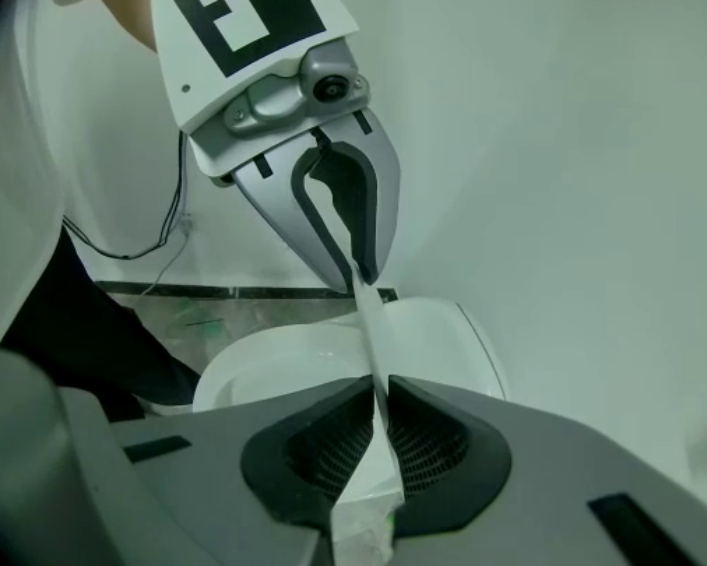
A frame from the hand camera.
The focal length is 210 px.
- Report the point-to-point distance between the spot at pixel column 386, row 113 and the lid at column 302, row 359. Tell me briefly.
- 0.654 metres or so.
- Which is the closer of the two, the spot at pixel column 482, row 383 or the lid at column 302, row 359? Tell me briefly.
- The nearer one is the spot at pixel column 482, row 383.
- I'd like the distance from the camera to the spot at pixel column 386, row 113. Tell me briefly.
- Maybe 0.460 metres.
- depth of the spot at pixel column 242, row 396
Tell me briefly.
- Approximately 0.431 metres.
- Measure how far the spot at pixel column 482, row 383 and the spot at pixel column 242, row 396 are from each other. Tell me briefly.
- Somewhere around 0.508 metres.
- The spot at pixel column 280, row 94 or the spot at pixel column 322, row 165, farther from camera? Tell me briefly.
- The more distant is the spot at pixel column 322, row 165.
- Please give distance of the spot at pixel column 524, row 194 from the spot at pixel column 322, row 165. Tell me briefly.
- Roughly 0.661 metres in a straight line.
